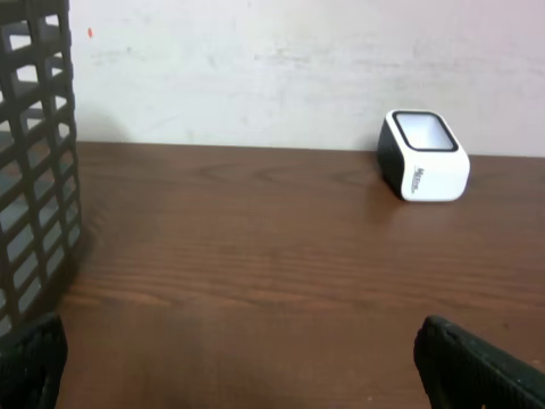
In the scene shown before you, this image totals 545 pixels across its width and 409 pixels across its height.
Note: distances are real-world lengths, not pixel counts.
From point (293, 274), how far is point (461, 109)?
0.44 m

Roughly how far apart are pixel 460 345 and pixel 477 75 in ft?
2.03

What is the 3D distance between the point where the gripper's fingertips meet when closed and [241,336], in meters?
0.21

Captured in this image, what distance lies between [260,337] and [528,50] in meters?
0.58

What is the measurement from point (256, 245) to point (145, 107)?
318 millimetres

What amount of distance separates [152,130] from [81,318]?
1.211 ft

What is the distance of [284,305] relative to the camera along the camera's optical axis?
32.7cm

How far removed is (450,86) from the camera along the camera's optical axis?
0.59 meters

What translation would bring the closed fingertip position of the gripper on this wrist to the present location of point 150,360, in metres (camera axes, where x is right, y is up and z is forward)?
(-0.081, -0.082, 0.170)

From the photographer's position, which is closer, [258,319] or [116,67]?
[258,319]

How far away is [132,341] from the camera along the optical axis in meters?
0.28

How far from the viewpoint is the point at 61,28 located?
233 millimetres

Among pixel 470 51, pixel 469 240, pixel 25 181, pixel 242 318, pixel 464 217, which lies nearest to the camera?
pixel 25 181

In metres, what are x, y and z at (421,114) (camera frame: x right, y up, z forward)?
(0.207, 0.126, 0.533)

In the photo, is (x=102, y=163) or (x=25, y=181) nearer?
(x=25, y=181)

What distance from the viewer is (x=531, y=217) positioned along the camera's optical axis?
489 millimetres

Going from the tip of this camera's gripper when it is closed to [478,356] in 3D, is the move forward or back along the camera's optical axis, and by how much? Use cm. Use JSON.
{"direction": "back", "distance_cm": 1.8}

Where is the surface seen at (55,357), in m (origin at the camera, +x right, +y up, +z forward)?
(-0.056, -0.039, 0.090)

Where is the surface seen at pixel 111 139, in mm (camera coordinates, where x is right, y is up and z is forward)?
(-267, 108, 589)

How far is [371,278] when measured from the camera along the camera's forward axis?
1.203ft

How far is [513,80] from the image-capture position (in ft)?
1.96

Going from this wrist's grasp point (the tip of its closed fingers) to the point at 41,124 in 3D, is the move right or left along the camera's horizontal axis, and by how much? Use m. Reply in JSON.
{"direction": "left", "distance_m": 0.143}

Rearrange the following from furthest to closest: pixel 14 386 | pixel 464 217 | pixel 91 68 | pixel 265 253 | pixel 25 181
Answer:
pixel 91 68 > pixel 464 217 > pixel 265 253 > pixel 25 181 > pixel 14 386

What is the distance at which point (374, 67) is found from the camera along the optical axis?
0.57m

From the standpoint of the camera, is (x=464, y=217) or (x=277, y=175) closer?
(x=464, y=217)

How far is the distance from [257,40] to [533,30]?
1.301 feet

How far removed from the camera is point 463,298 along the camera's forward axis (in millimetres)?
354
